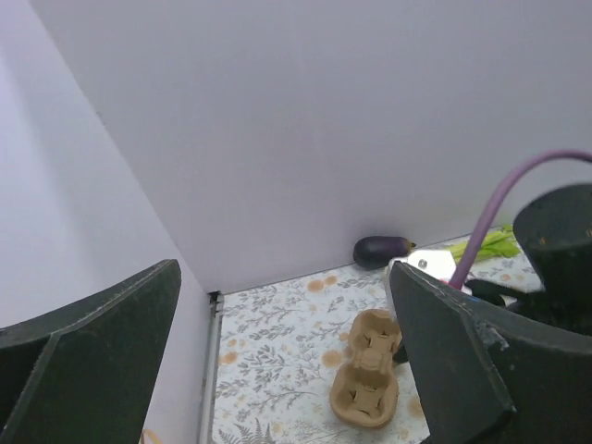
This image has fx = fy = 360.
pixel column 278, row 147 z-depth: 0.745 m
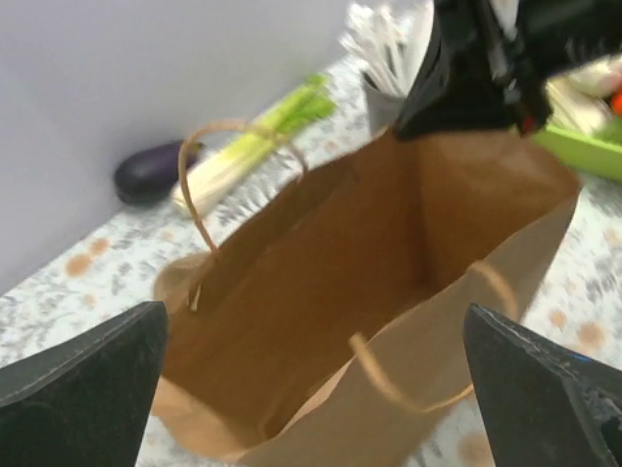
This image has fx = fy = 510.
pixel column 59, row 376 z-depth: 0.090 m
